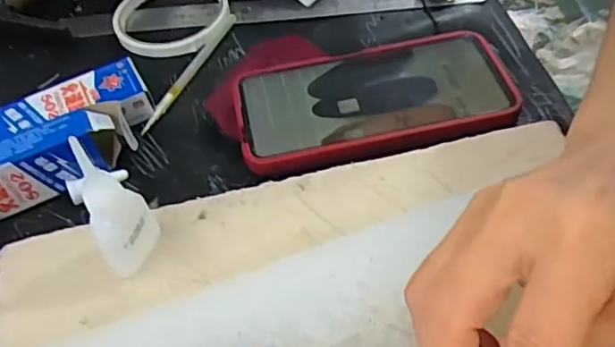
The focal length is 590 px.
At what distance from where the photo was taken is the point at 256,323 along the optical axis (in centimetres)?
23.9

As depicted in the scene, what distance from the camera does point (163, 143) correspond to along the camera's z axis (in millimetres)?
370

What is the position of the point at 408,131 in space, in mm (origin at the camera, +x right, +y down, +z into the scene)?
(58, -24, 337)

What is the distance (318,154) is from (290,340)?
4.96 inches

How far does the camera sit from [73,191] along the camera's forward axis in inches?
13.65

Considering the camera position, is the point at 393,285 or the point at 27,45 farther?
the point at 27,45

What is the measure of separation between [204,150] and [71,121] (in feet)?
0.254

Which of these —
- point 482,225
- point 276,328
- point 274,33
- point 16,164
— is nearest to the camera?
point 482,225

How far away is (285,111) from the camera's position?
35.6 cm

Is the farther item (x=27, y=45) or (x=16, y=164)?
(x=27, y=45)

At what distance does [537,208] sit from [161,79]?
1.005 ft

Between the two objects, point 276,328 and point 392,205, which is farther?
point 392,205

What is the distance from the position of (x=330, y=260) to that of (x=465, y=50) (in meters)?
0.196

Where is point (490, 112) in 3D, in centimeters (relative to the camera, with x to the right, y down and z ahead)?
(10.7, -3.6, 34.5)

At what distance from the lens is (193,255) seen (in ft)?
0.946

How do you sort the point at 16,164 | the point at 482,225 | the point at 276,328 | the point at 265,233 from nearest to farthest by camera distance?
the point at 482,225 → the point at 276,328 → the point at 265,233 → the point at 16,164

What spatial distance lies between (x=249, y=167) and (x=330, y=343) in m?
0.138

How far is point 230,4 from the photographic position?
1.497ft

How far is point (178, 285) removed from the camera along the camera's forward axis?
10.90 inches

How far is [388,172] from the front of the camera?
309 mm

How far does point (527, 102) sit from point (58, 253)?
282 millimetres

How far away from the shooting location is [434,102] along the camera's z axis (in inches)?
13.92

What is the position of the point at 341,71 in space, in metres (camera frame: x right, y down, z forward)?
(0.022, -0.064, 0.374)
